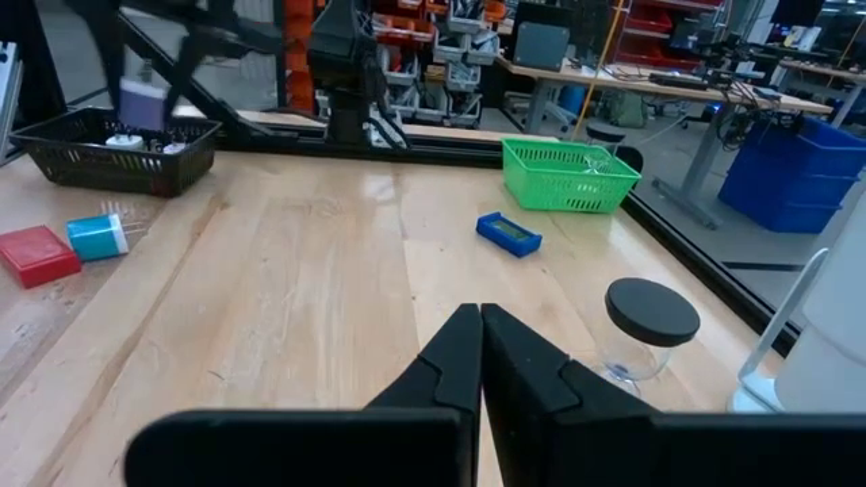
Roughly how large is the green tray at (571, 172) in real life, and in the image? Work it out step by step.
True size ≈ 16.1 cm
Edge pixels: (504, 172), (638, 181)
Apparent size = √((638 - 504)² + (181 - 172)²) = 134 px
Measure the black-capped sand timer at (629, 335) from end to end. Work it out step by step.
True size ≈ 5.6 cm
Edge pixels: (604, 363), (672, 290)
Apparent size = √((672 - 604)² + (363 - 290)²) = 100 px
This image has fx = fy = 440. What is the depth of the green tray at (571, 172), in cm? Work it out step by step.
Distance = focal length × true size / apparent size = 440 × 16.1 / 134 = 52.9 cm
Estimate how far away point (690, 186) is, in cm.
274.5
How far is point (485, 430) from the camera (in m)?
0.266
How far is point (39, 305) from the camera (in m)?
0.304
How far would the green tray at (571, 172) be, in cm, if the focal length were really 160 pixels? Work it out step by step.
Distance = focal length × true size / apparent size = 160 × 16.1 / 134 = 19.2 cm
